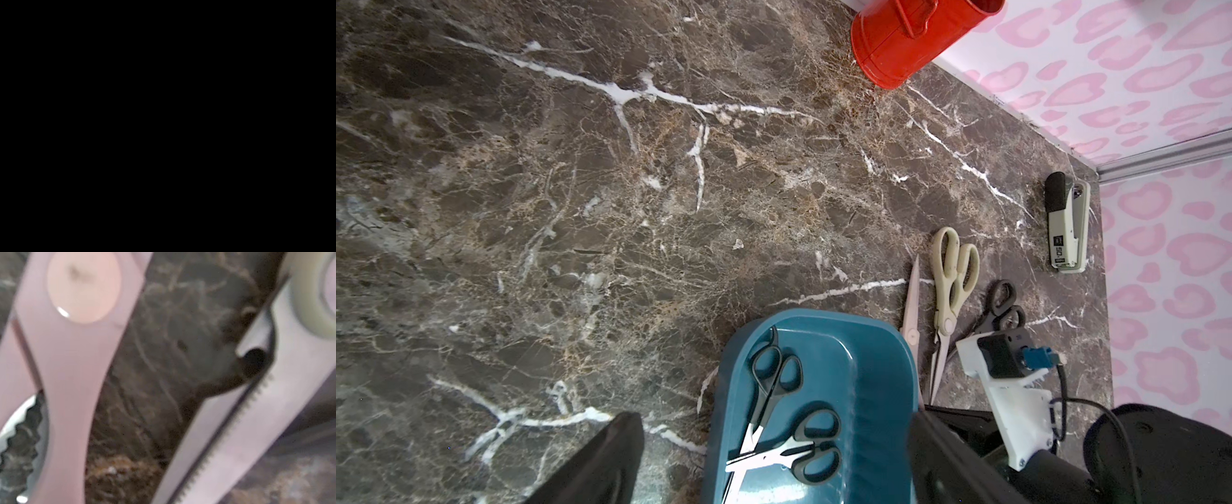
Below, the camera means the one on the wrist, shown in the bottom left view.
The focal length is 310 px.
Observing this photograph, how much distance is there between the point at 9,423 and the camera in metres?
0.07

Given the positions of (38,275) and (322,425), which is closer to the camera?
(38,275)

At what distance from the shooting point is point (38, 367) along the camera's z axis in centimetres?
6.7

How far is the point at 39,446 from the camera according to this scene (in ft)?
0.25

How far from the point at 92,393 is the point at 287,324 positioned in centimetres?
4.7

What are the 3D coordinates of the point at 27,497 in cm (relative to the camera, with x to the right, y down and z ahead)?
(-3.6, 3.0, 7.3)

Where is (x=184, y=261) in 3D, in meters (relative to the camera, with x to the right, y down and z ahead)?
(0.003, -0.026, 0.082)

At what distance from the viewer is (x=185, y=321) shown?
0.277 ft

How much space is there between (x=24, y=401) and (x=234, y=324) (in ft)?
0.18

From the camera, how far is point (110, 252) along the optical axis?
68mm

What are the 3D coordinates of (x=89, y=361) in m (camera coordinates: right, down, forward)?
(-0.018, -0.004, 0.071)

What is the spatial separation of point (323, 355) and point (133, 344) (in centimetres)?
4.4

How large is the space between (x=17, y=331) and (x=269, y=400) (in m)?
0.06

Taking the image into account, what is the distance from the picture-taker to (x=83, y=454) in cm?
7.4

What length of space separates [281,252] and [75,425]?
0.208 feet

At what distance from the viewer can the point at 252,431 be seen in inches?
3.42

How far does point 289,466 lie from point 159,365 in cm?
4.8

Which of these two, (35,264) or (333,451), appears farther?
(333,451)

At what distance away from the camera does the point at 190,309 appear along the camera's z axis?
8.4 centimetres

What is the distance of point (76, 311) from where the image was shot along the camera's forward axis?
0.220ft

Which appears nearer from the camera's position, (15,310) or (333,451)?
(15,310)
